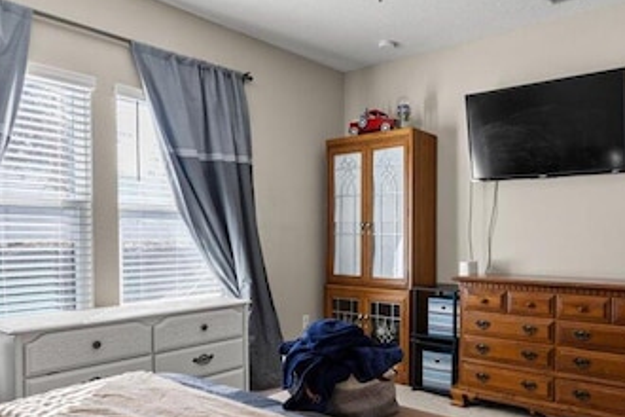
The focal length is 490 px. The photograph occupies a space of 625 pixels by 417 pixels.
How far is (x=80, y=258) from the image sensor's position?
324cm

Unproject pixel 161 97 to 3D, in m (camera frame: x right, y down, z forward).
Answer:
(-0.95, -0.72, 3.52)

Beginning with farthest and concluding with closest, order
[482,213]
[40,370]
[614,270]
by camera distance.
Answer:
1. [482,213]
2. [614,270]
3. [40,370]

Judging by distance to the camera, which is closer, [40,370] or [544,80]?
[40,370]

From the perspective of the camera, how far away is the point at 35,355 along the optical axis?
99.2 inches

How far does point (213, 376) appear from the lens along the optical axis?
10.4 ft

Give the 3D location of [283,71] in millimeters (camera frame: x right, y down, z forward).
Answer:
(-199, -1153, 4316)

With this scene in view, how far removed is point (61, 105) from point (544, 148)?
309 centimetres

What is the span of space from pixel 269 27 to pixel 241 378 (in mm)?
2569

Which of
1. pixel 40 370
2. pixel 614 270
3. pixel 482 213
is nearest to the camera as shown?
pixel 40 370

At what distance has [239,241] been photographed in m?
3.79

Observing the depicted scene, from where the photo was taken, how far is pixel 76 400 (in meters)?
1.73

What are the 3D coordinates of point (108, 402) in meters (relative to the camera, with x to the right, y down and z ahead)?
(-0.63, 0.63, 1.69)

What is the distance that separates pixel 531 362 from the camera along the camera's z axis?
2.90 m

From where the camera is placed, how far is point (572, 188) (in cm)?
326

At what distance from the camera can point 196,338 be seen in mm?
3096

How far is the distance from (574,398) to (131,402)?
2456 millimetres

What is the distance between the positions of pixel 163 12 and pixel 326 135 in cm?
165

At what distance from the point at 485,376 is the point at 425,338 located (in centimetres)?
63

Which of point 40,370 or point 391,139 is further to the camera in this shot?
point 391,139

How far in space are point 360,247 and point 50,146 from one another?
2289 mm

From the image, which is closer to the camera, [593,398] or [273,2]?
[593,398]

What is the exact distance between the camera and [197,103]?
145 inches
